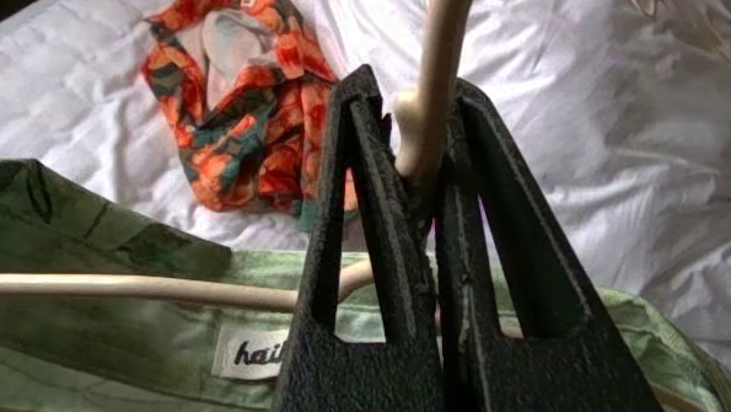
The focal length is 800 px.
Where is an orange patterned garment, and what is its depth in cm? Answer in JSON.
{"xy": [238, 100], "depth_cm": 98.0}
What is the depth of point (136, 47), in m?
1.124
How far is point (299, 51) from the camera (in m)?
1.044
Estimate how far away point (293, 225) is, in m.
0.999
